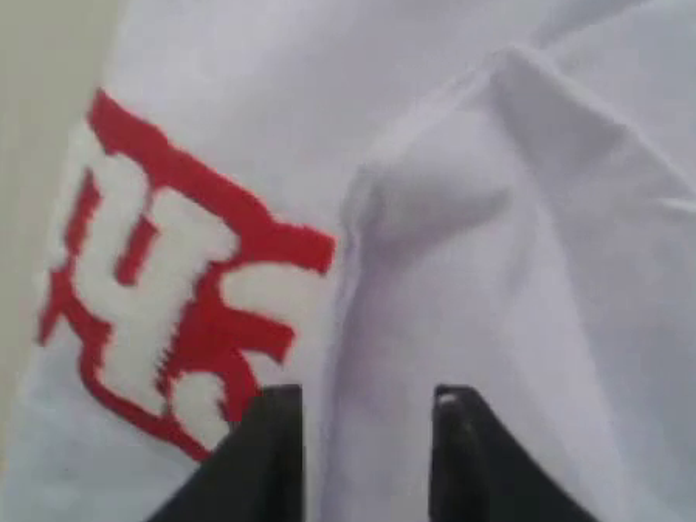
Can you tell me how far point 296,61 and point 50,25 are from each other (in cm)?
12.1

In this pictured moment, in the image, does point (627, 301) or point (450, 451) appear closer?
point (450, 451)

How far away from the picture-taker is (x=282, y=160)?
0.708 feet

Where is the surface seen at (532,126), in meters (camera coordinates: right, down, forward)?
(0.043, -0.031, 0.175)

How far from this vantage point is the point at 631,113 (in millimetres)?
167

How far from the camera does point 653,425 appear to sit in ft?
0.53

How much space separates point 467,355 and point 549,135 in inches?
2.12

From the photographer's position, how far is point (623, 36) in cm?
16.8

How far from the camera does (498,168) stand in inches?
6.89

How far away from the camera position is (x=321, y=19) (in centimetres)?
20.6

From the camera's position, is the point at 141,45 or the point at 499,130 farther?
the point at 141,45

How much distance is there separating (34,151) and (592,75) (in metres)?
0.21

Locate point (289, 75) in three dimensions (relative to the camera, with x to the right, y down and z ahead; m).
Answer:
(-0.017, -0.052, 0.213)

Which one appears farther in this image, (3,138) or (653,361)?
(3,138)

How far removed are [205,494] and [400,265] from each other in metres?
0.11

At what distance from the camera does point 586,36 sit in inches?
6.78

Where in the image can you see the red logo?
(166, 290)

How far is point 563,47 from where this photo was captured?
17.5 centimetres
